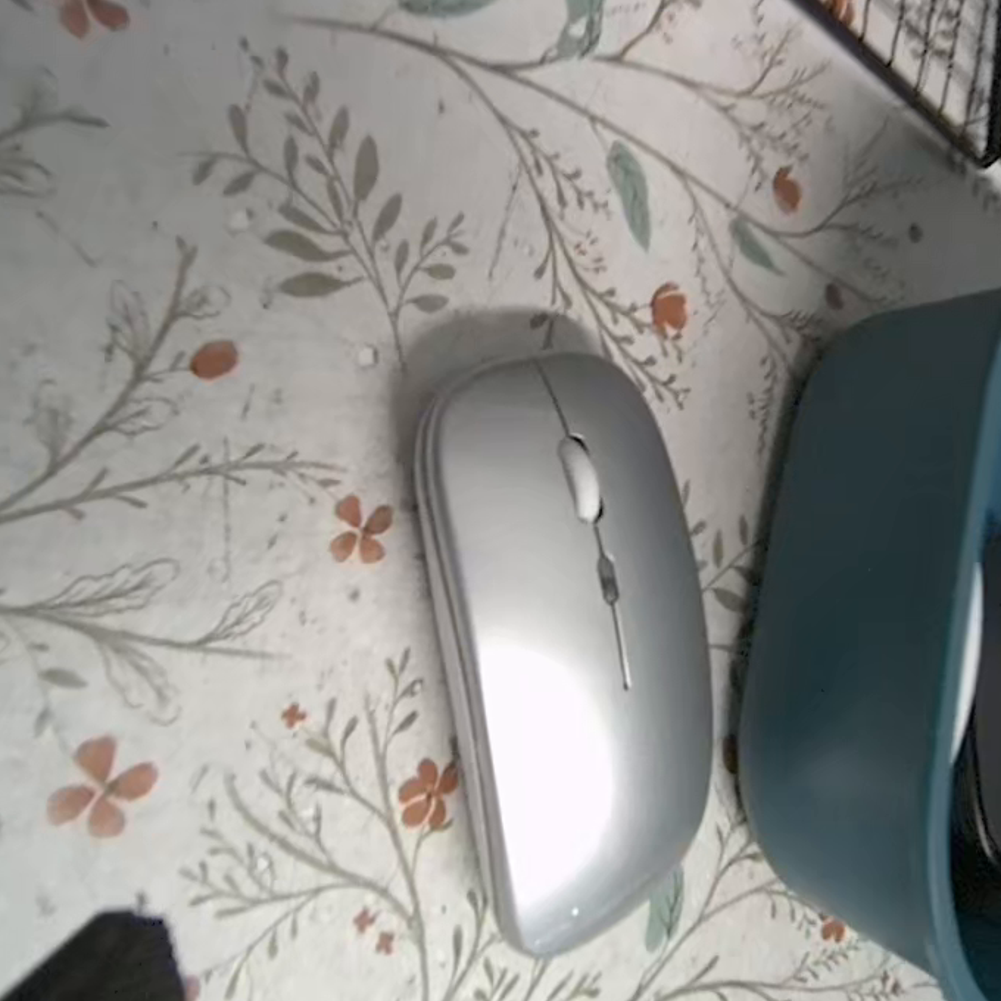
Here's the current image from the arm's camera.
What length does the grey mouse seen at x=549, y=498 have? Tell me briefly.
I'd guess 10.6 centimetres.
